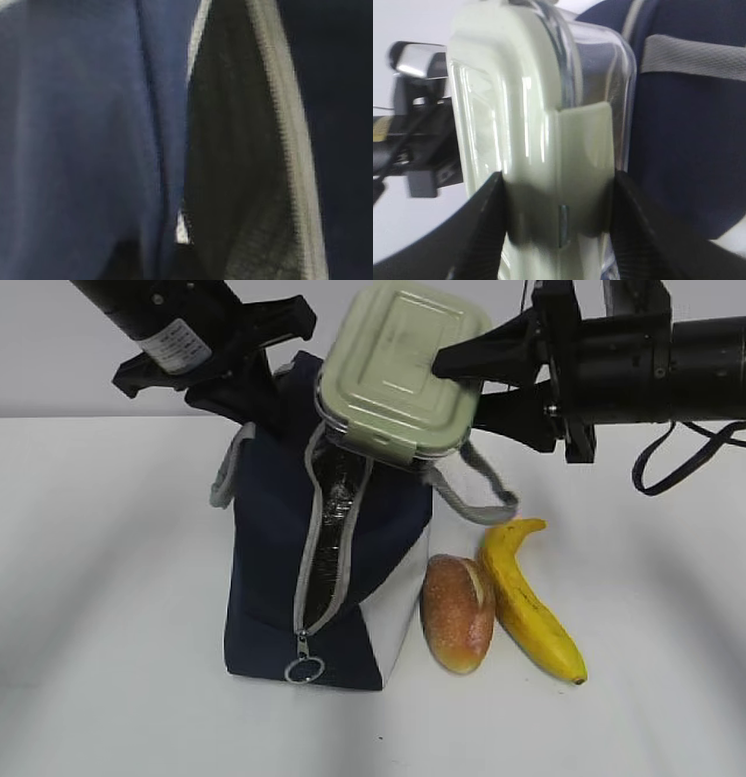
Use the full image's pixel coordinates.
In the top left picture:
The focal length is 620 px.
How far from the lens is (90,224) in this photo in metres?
0.117

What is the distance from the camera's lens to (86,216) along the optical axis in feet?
0.383

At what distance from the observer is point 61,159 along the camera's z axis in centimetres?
11.7

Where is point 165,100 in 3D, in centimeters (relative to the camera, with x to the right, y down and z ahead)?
(-0.3, -0.6, 10.1)

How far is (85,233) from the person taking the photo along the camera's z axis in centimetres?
11.8

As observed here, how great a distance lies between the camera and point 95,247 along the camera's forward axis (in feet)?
0.387

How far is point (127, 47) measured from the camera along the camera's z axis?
10.2 cm

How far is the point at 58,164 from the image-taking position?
0.118 metres

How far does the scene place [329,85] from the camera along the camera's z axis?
13.9 centimetres

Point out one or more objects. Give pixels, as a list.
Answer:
- navy fabric (43, 150)
